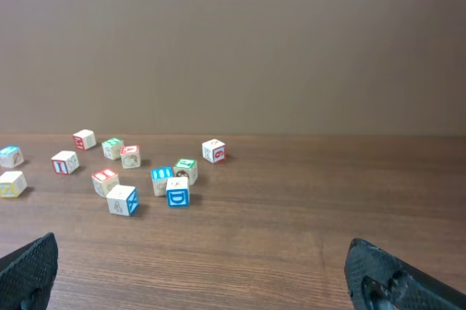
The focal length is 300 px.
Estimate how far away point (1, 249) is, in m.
0.36
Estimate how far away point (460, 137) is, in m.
0.56
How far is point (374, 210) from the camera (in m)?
0.38
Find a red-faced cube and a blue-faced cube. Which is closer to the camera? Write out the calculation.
Red-faced cube: pixel (105, 179), depth ≈ 43.7 cm
Blue-faced cube: pixel (122, 197), depth ≈ 39.6 cm
Comparison: 39.6 < 43.7
Answer: blue-faced cube
